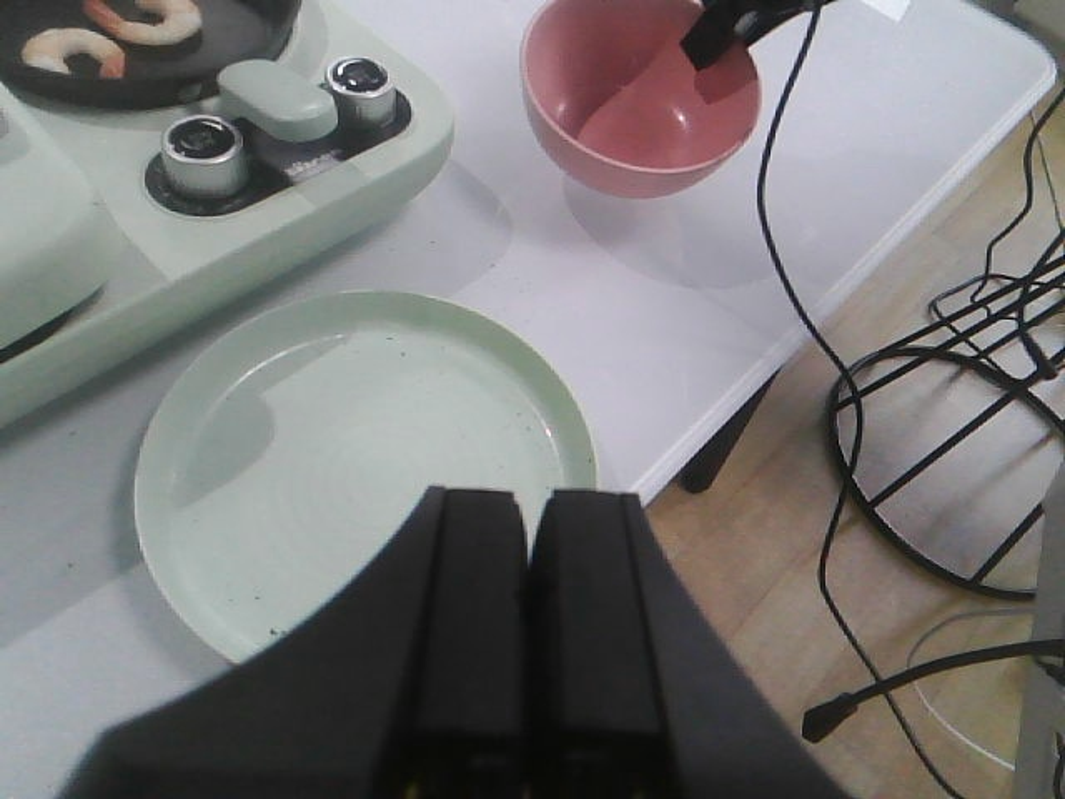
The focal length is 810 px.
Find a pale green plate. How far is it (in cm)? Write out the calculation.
Pixel: (297, 441)
Edges: (140, 534), (545, 363)
Size in the image = √((545 − 140)² + (534 − 363)²) = 440 px
True size ≈ 18.3 cm
Depth = focal length × true size / size in the image = 810 × 18.3 / 440 = 33.7 cm
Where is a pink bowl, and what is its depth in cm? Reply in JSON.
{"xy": [623, 112], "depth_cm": 50.5}
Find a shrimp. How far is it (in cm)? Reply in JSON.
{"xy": [54, 45], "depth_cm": 39.2}
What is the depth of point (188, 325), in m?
0.384
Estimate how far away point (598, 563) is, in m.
0.094
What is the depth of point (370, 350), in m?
0.391
